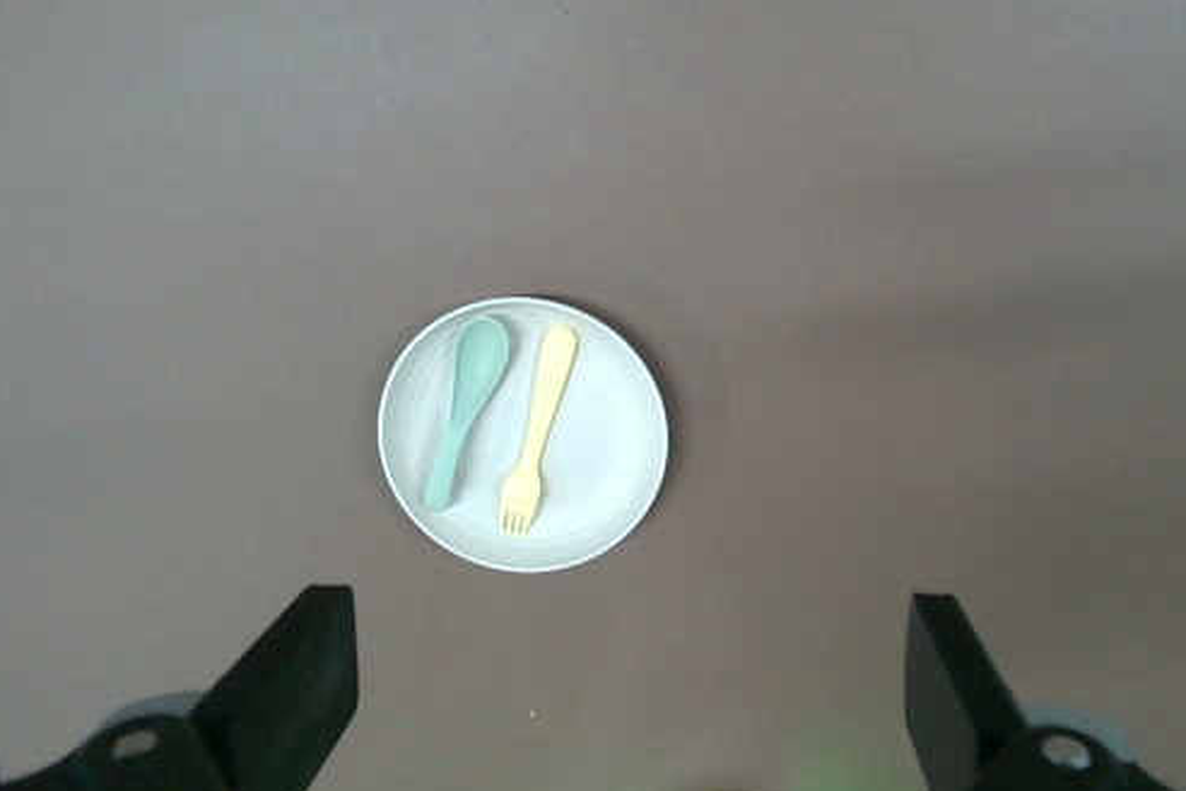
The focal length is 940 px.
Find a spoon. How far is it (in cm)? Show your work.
Pixel: (483, 338)
Edge pixels: (448, 507), (489, 319)
Span in pixels = √((489 − 448)² + (507 − 319)²) = 192 px
Physical span ≈ 14.1 cm
Distance from the camera = focal length × physical span / span in pixels = 940 × 14.1 / 192 = 69.0 cm
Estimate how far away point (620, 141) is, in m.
0.621
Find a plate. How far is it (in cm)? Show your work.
Pixel: (606, 452)
Edge pixels: (379, 435), (666, 435)
Span in pixels = 666 − 379 = 287 px
Physical span ≈ 19.9 cm
Distance from the camera = focal length × physical span / span in pixels = 940 × 19.9 / 287 = 65.2 cm
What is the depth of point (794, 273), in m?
0.638
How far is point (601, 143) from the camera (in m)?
0.621
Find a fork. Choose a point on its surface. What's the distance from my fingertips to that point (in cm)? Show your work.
Where the fingertips would meet: at (633, 648), depth ≈ 16.4 cm
Fork: at (558, 346), depth ≈ 64.3 cm
Forward = object depth − fingertip depth = 64.3 − 16.4 = 47.9 cm
Right of the fingertips ≈ -8.2 cm
Down from the fingertips ≈ -2.7 cm
Total distance = √(forward² + right² + down²) = √(47.9² + (-8.2)² + (-2.7)²) = 48.7 cm
